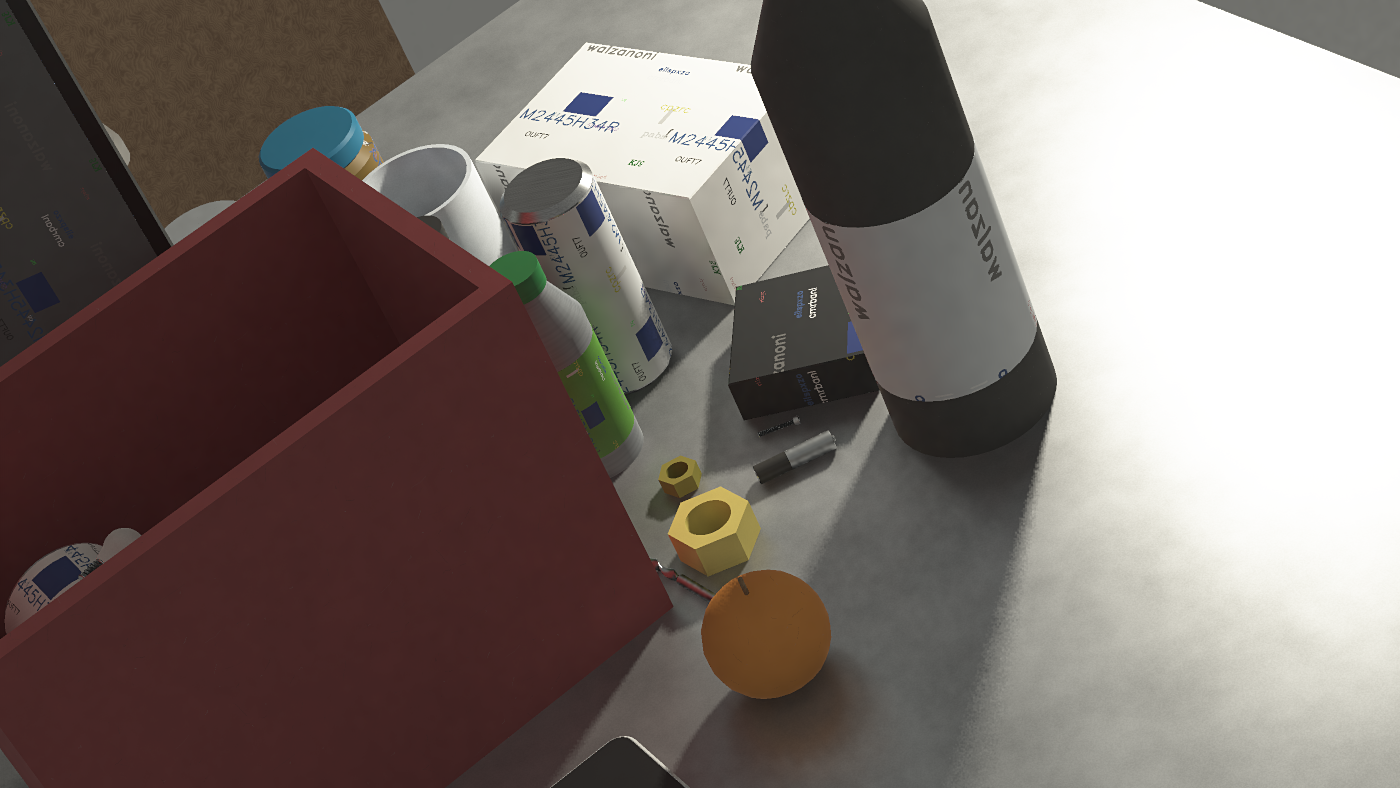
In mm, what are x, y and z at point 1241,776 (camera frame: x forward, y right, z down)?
(1252, 235, 166)

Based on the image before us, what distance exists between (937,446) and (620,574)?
0.578ft

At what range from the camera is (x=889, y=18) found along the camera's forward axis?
1323 mm

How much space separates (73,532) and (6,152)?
196 millimetres

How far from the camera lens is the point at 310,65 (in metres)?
3.483

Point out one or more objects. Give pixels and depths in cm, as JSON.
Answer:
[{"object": "nut", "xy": [680, 476], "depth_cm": 153.0}]

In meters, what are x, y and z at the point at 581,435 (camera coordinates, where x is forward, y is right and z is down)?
(1.380, -0.057, 0.020)

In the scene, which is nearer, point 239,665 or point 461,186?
point 239,665

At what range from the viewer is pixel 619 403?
1537 mm

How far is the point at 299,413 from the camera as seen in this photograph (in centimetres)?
151.3

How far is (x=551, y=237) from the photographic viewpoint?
152.2 centimetres

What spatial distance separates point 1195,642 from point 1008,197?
37.3cm

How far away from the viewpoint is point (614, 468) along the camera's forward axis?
1.546m

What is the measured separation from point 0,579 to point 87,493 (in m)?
0.061

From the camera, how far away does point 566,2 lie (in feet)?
6.354

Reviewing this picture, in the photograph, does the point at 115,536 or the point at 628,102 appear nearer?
the point at 115,536

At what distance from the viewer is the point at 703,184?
1582 mm
